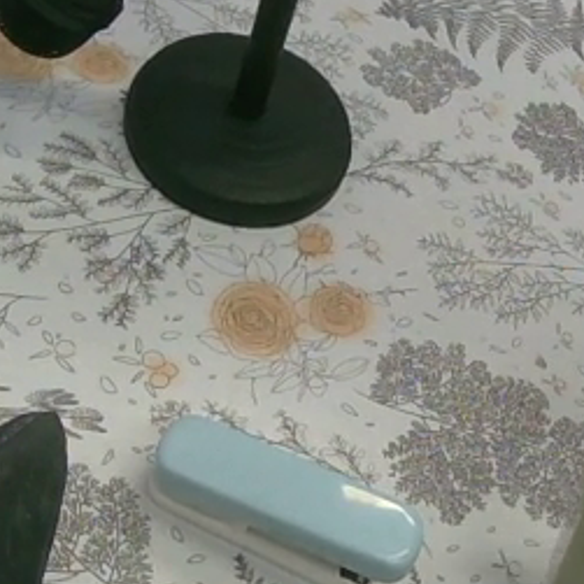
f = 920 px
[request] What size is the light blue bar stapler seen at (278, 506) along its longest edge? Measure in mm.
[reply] 102 millimetres
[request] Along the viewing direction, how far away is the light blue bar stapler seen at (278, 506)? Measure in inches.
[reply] 13 inches
